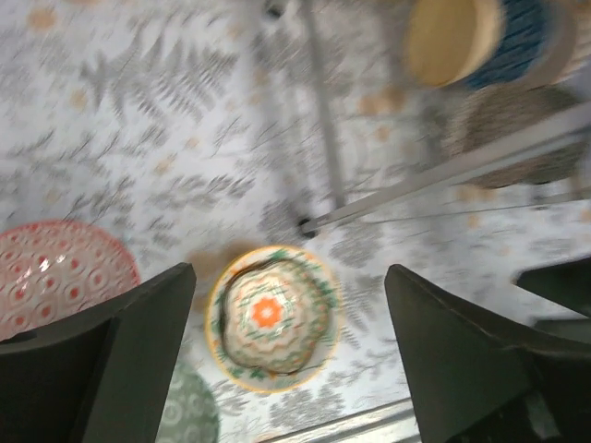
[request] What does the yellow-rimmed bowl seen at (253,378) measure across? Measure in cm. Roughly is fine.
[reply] 12 centimetres
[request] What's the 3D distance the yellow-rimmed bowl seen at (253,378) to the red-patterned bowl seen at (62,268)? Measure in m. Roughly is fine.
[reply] 0.19 metres
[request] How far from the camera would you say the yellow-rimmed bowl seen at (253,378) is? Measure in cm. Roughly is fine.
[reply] 30 centimetres
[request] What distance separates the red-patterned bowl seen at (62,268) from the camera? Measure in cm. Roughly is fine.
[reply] 30 centimetres
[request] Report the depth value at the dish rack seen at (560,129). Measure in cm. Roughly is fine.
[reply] 13 centimetres
